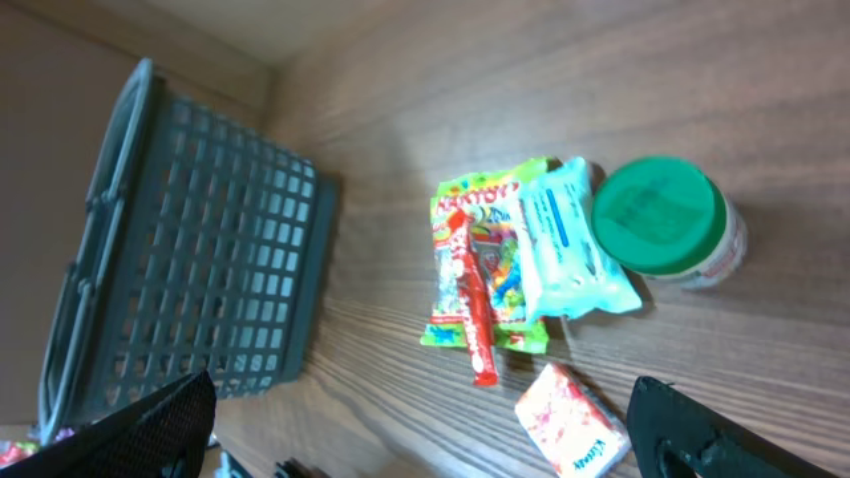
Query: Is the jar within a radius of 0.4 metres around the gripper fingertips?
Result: yes
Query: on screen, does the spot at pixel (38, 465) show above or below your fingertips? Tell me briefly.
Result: The spot at pixel (38, 465) appears below the fingertips in the 2D image.
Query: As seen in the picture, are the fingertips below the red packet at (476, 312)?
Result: Yes.
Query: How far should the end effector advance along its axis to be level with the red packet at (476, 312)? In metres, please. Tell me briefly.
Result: Roughly 0.236 metres ahead of the tips.
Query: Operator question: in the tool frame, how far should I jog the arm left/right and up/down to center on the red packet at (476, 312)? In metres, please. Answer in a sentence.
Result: Move 0.045 metres right and 0.139 metres down.
